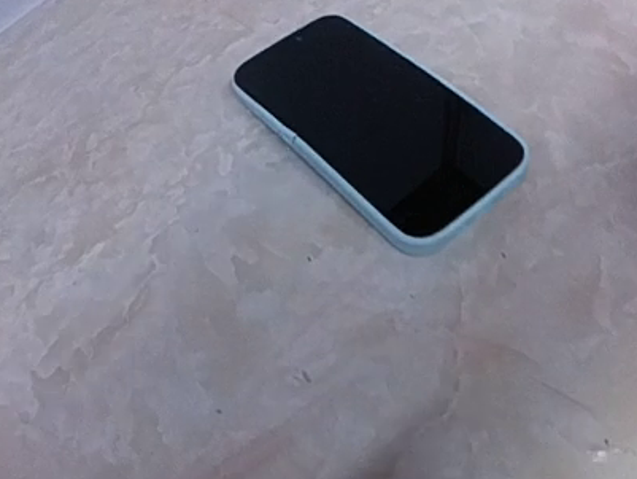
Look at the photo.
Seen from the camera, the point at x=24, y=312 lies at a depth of 25.1 centimetres.
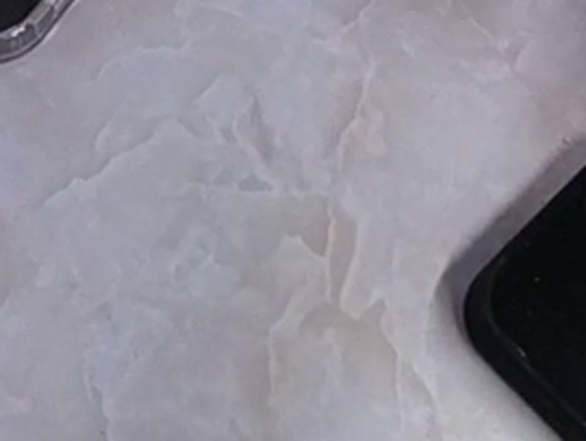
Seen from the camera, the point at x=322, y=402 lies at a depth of 16.2 centimetres.
